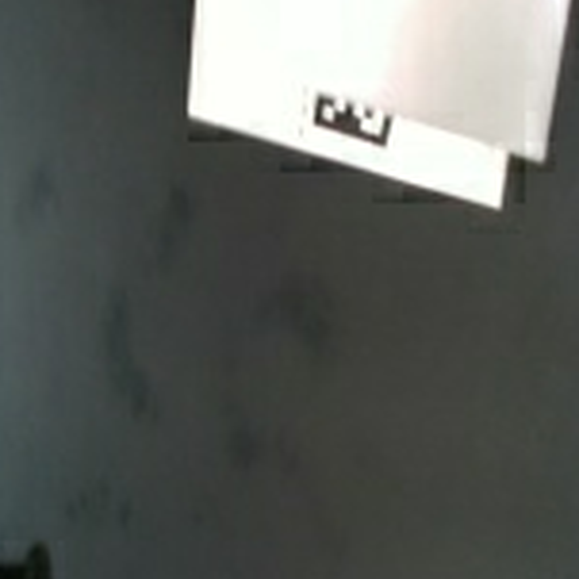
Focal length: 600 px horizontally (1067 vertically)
Prompt: Camera distance of the point at (439, 404)?
Response: 184 mm

Prompt: How far back from the lens is the point at (40, 331)?
Response: 179 mm

Prompt: How far away from the viewer does the point at (396, 454) sit?
Response: 187 mm

Prompt: Checking: how far is the point at (316, 515) from my camera right now?
Response: 190 mm

Prompt: depth from camera for the point at (78, 373)
Response: 181 mm

Prompt: Where along the depth axis is the point at (496, 377), counting from the camera?
Response: 183 mm

